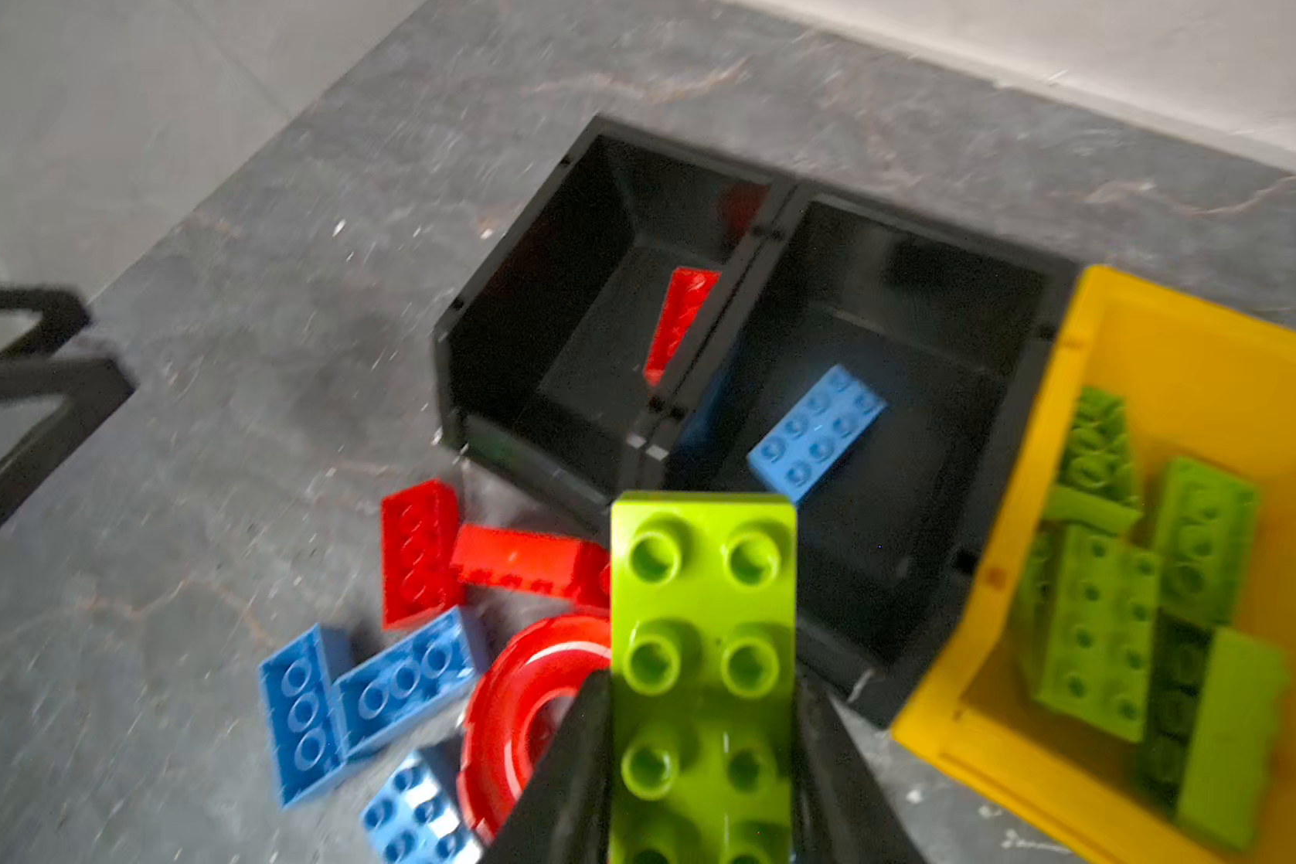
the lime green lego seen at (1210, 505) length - 6.3 centimetres
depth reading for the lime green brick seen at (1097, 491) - 20.7 centimetres
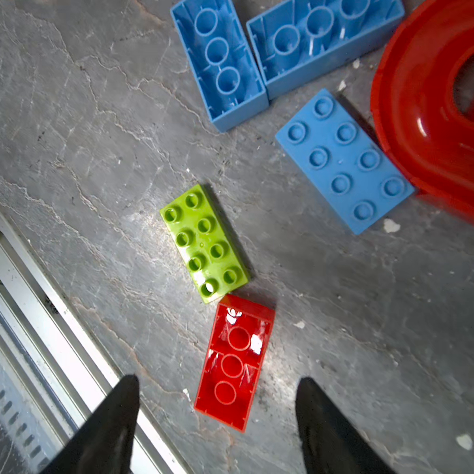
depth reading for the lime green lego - 16.0 centimetres
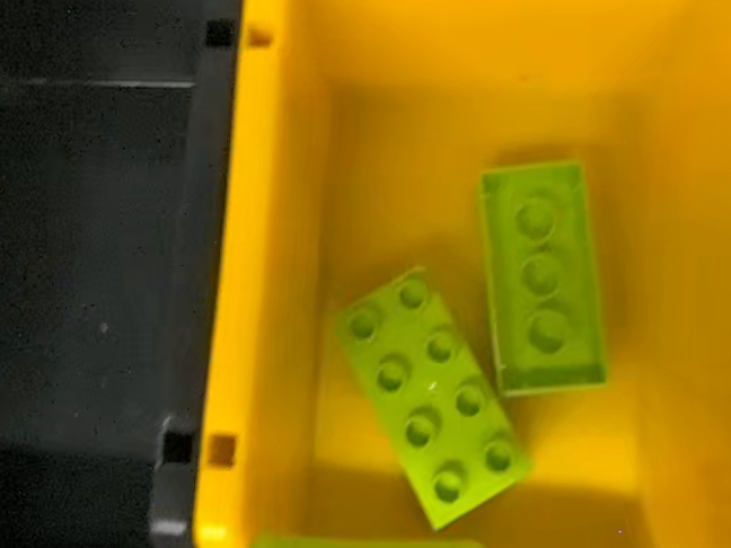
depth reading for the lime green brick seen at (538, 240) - 22.2 centimetres
